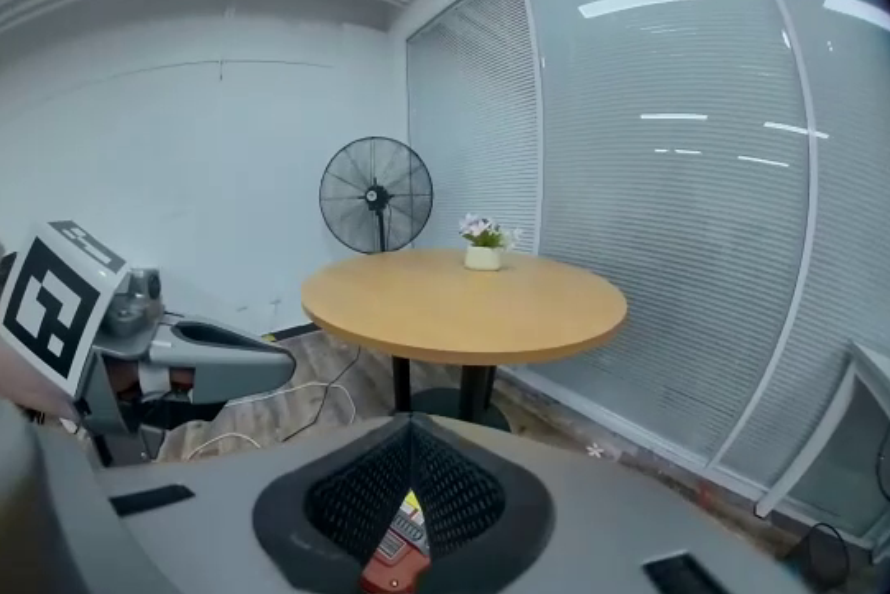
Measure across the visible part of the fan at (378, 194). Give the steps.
True size ≈ 75.1 cm
Edges: (319, 194), (431, 194)
Apparent size = 431 − 319 = 112 px
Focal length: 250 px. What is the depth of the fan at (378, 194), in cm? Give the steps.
Depth = focal length × true size / apparent size = 250 × 75.1 / 112 = 167.6 cm
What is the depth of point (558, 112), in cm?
86.0
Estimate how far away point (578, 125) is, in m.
0.81
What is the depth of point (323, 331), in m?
2.00
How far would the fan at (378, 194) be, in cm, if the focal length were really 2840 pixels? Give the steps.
Depth = focal length × true size / apparent size = 2840 × 75.1 / 112 = 1904.3 cm
